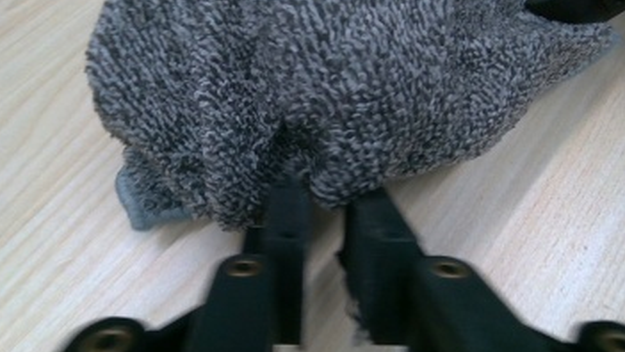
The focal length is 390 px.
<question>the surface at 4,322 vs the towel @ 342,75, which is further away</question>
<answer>The surface at 4,322, it's more distant.</answer>
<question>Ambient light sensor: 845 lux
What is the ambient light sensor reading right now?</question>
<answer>The ambient light sensor reads 845 lux.</answer>
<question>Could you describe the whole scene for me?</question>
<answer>A fluffy grey cloth with a smooth blue-grey edge lies bunched up on a pale surface with a wood grain. Black gripper fingers reach in from the bottom of the view and meet the edge of the cloth. Another black object is partly visible at the top right.</answer>
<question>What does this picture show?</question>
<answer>It shows a black gripper at the edge of a fluffy grey cloth on a light wood-grain surface.</answer>
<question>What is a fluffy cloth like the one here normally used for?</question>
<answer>Wiping or drying things</answer>
